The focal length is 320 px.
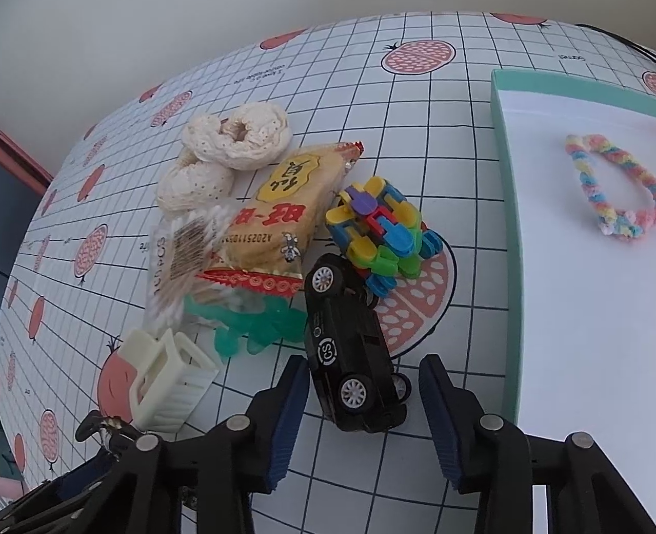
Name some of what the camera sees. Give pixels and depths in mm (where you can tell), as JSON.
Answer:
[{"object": "black toy car", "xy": [350, 355], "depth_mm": 111}, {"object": "snack packet", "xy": [278, 216], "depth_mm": 129}, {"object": "colourful block toy", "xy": [381, 232], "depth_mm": 122}, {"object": "teal-rimmed tray", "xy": [509, 227]}, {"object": "pastel braided hair tie", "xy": [617, 196]}]

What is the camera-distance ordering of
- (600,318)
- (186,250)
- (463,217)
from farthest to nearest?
1. (186,250)
2. (463,217)
3. (600,318)

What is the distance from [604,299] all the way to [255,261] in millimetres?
157

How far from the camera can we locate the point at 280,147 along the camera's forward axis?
202 millimetres

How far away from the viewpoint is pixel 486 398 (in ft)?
0.359

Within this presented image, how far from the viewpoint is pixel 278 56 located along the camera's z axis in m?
0.307

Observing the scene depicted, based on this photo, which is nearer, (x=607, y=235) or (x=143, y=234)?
(x=607, y=235)

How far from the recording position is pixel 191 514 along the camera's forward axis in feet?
0.414

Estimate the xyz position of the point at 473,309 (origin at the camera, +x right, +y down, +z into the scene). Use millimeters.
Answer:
(64, 18, 127)

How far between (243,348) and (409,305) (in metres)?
0.088

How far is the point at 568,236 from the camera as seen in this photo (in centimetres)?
11.9

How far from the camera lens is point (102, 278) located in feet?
0.802

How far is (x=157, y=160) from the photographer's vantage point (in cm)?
29.4

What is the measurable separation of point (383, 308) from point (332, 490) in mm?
87

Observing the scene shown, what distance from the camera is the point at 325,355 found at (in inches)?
4.53

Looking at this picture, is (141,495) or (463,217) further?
(463,217)

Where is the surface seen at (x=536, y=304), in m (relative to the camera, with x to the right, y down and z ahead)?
(0.089, 0.016, 0.114)

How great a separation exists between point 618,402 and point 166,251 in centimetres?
25.1
